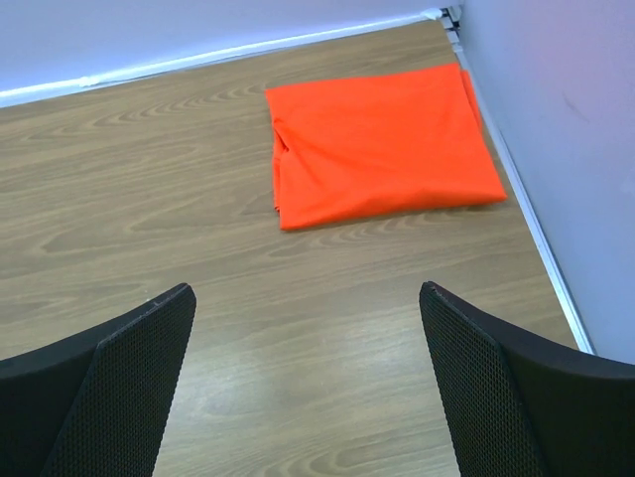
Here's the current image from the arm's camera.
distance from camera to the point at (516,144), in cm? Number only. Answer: 47.3
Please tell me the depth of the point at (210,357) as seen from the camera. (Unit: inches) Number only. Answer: 15.5
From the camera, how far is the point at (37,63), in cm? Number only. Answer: 53.4
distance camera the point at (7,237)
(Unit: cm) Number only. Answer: 46.7
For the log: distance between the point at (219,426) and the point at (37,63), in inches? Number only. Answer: 21.4
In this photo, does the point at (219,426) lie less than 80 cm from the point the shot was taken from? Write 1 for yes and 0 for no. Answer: 1
